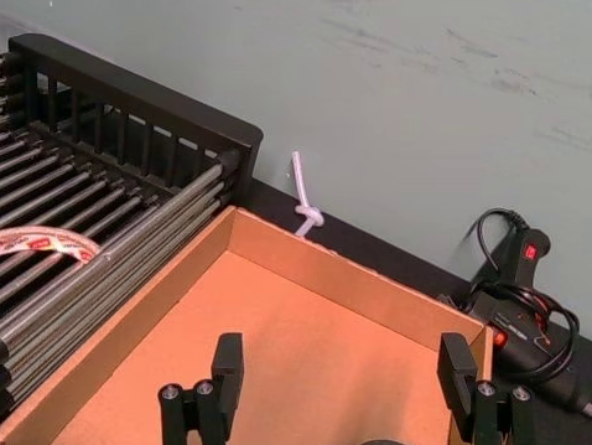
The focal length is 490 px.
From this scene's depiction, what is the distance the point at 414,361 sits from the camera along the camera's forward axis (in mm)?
334

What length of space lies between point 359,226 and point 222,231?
15.3 cm

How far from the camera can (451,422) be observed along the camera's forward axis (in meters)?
0.30

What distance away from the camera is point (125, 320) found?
263mm

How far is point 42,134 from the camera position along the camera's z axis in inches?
16.08

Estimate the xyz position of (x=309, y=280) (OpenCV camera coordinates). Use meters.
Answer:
(0.010, 0.042, 0.359)

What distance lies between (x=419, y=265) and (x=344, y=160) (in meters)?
0.11

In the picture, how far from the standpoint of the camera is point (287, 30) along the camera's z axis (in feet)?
1.29

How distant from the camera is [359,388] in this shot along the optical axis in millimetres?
306

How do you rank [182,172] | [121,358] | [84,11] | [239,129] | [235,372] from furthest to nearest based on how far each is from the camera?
[84,11] > [182,172] > [239,129] > [121,358] > [235,372]

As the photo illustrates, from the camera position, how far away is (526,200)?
37.9 cm

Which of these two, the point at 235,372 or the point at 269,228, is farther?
the point at 269,228

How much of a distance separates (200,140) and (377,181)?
0.16 meters

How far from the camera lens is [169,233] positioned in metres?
0.29

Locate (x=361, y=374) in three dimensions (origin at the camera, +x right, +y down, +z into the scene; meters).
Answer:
(0.042, 0.097, 0.314)

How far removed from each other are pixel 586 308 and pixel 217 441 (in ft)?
1.22

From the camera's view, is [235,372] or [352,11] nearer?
[235,372]

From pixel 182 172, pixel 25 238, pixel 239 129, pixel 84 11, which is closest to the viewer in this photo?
pixel 25 238

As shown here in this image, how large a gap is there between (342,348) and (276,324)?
47 mm

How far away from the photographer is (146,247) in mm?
271

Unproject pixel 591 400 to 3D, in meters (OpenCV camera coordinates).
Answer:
(0.214, 0.130, 0.344)

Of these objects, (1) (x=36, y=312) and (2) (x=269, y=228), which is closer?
(1) (x=36, y=312)

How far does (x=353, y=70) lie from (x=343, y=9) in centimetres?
4.7
